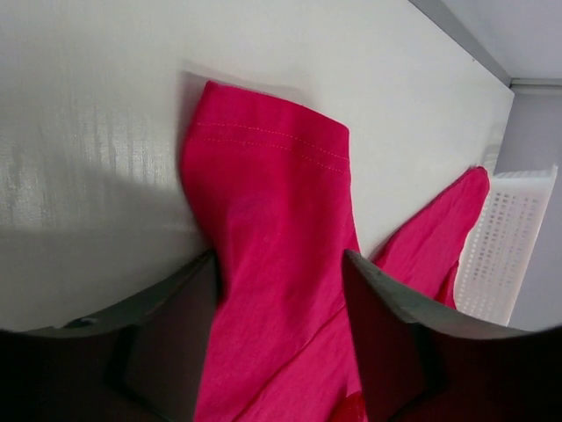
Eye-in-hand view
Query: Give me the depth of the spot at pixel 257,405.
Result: about 21.3 cm
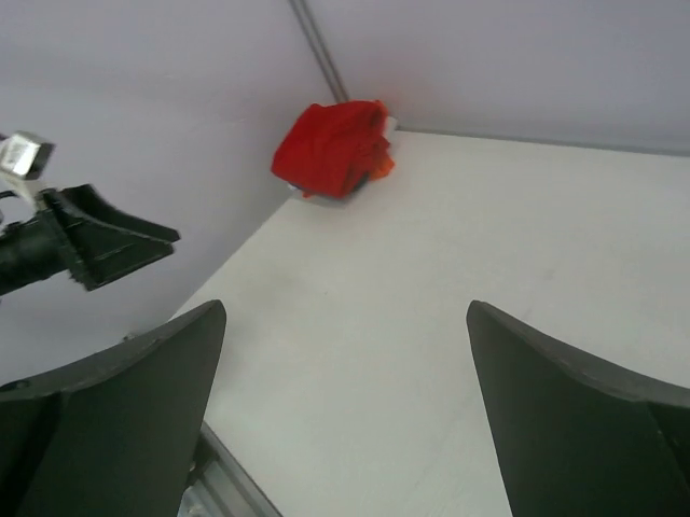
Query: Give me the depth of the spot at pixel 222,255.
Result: about 95.5 cm
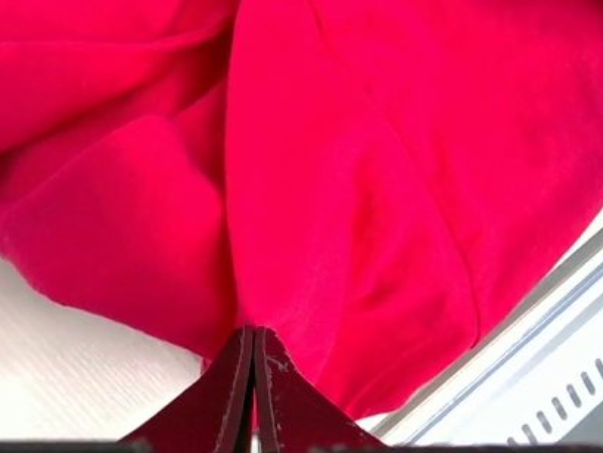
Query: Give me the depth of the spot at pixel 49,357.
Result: about 24.1 cm
